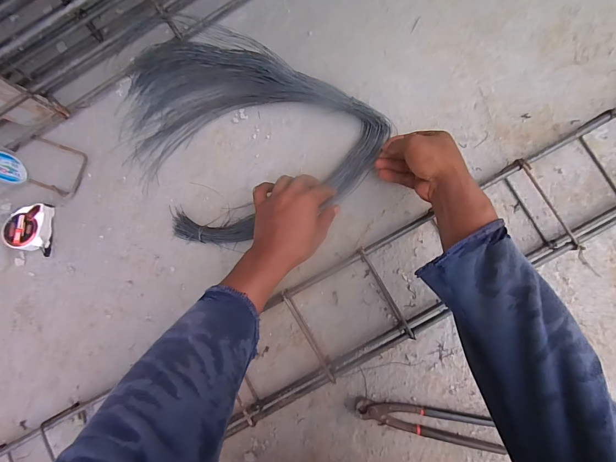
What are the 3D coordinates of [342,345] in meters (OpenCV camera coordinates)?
(0.054, 0.181, 0.507)

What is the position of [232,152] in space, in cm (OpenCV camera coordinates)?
(-13.2, -13.7, 56.2)

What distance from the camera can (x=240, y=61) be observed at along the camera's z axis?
53.1 cm

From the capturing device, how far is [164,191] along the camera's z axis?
0.555m

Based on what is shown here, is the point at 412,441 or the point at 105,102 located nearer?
the point at 412,441

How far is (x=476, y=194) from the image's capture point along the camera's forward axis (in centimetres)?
36.9

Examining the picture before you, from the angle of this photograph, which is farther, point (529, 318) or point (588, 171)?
point (588, 171)

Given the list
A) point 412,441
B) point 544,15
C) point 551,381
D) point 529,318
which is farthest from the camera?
point 544,15

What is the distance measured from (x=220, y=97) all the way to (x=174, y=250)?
0.278 m

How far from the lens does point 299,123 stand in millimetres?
557

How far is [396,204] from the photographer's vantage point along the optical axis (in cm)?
53.0

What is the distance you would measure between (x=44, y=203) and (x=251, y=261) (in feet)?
1.434

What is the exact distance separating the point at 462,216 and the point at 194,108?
1.559 feet

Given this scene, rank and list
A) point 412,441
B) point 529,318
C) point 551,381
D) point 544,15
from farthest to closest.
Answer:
1. point 544,15
2. point 412,441
3. point 529,318
4. point 551,381

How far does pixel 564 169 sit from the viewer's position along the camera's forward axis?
0.516 m

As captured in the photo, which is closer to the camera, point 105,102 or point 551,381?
point 551,381

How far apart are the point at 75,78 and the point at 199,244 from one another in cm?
39.8

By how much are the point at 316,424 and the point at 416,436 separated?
0.152 metres

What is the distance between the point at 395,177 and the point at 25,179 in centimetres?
64.0

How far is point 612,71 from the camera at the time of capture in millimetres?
532

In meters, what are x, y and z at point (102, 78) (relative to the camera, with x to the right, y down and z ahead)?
(-0.395, -0.294, 0.616)

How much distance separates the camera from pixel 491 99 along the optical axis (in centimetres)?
54.0

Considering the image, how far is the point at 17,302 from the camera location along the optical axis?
0.555 m
